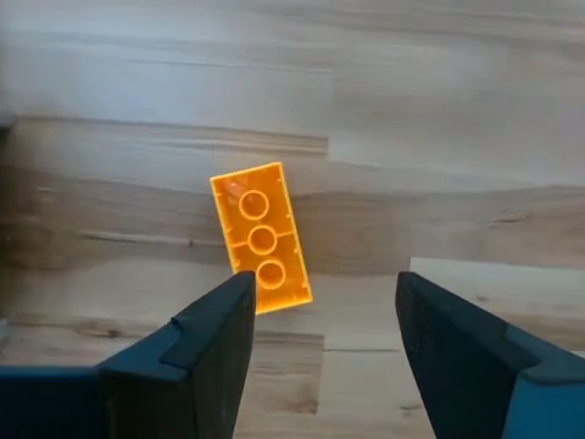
**Question:** How long is it, the orange three-stud block in centimeters? Reply in plain English.
**Answer:** About 6.4 cm.

**Question:** I'm curious how wide the orange three-stud block is. (in centimeters) Reply in plain English.
**Answer:** Maybe 3.2 cm.

